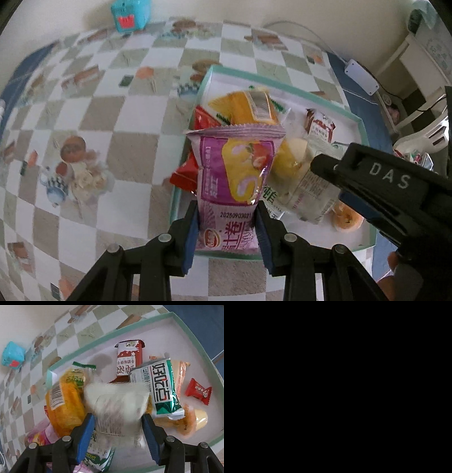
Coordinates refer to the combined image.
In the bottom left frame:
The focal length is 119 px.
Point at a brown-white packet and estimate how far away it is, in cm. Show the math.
Pixel: (128, 358)
Edge pixels: (116, 359), (142, 358)
Size in pixels = sqrt((142 - 116)^2 + (359 - 358)^2) = 26 px
Physical size ≈ 4.1 cm
Distance = focal length * physical size / size in pixels = 119 * 4.1 / 26 = 18.8 cm
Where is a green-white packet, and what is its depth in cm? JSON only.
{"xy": [163, 387], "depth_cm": 11.7}
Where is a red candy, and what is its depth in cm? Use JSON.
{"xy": [199, 392], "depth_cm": 14.4}
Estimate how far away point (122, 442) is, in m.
0.129
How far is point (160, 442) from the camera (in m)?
0.073
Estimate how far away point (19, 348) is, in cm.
34.0
